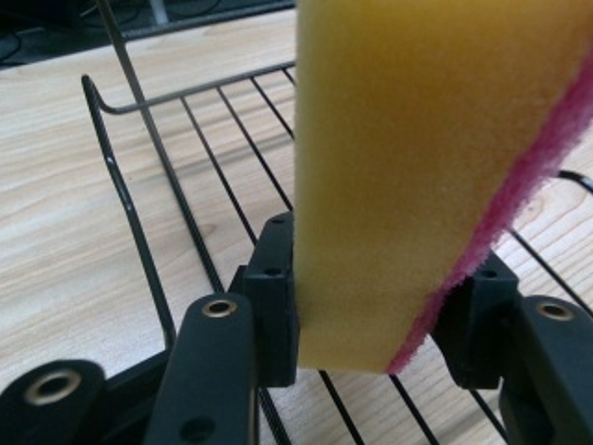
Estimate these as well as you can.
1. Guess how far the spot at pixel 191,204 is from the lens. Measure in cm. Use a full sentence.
The spot at pixel 191,204 lies at roughly 20 cm from the camera.
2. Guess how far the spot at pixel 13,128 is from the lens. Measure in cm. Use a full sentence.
The spot at pixel 13,128 lies at roughly 23 cm from the camera.
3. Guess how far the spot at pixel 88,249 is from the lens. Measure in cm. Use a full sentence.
The spot at pixel 88,249 lies at roughly 18 cm from the camera.
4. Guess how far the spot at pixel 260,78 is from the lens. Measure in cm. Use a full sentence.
The spot at pixel 260,78 lies at roughly 25 cm from the camera.
